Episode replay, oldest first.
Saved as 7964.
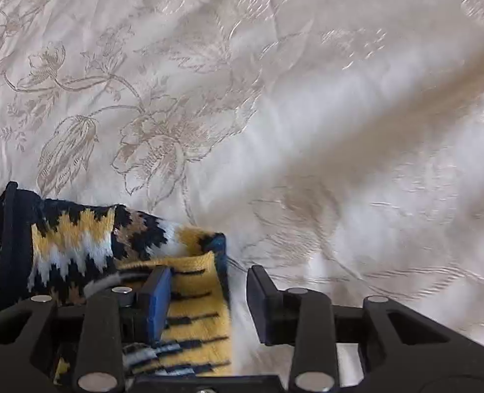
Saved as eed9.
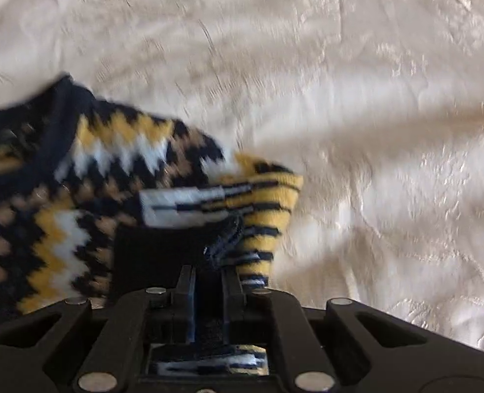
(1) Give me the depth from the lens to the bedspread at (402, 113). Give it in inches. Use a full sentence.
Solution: The range from the camera to the bedspread at (402, 113) is 7.9 inches.
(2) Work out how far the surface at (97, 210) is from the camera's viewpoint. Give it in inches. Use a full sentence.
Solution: In camera coordinates, the surface at (97, 210) has a depth of 6.9 inches.
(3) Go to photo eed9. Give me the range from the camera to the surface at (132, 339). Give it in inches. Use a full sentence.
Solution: The surface at (132, 339) has a depth from the camera of 2.7 inches.
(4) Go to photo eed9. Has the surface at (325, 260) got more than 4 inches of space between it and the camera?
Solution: Yep
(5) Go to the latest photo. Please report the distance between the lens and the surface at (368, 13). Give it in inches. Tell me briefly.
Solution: The scene depth at the surface at (368, 13) is 9.7 inches.
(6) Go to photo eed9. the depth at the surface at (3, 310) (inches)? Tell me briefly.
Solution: The depth of the surface at (3, 310) is 5.8 inches.
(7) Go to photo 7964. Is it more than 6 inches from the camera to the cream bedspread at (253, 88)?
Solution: Yep
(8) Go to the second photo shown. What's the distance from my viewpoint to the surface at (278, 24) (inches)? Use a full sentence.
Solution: The surface at (278, 24) appears at a camera distance of 9.3 inches.
